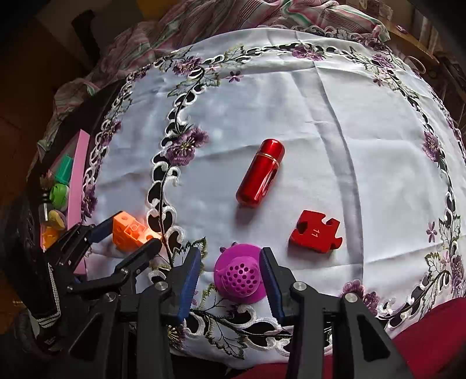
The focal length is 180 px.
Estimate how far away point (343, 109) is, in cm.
17.8
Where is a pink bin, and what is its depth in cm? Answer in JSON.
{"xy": [77, 181], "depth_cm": 23.4}
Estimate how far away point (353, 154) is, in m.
0.162
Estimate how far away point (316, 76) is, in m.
0.200
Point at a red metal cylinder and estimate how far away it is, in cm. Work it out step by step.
Location: (261, 173)
Edge pixels: (249, 167), (273, 179)
Apparent size = √((273 - 249)² + (179 - 167)²) = 27 px
True size ≈ 2.6 cm
Depth = focal length · true size / apparent size = 180 · 2.6 / 27 = 17.3 cm
